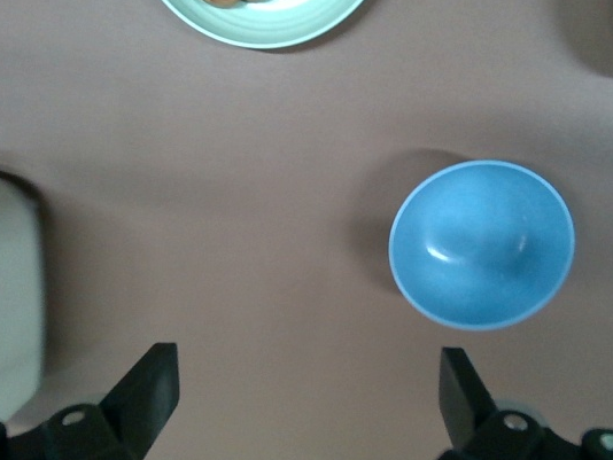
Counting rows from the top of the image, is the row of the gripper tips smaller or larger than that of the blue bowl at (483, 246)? larger
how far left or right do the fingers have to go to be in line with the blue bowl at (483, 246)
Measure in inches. right: 5
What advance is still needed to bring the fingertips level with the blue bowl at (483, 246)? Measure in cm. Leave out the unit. 21
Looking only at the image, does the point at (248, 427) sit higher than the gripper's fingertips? no
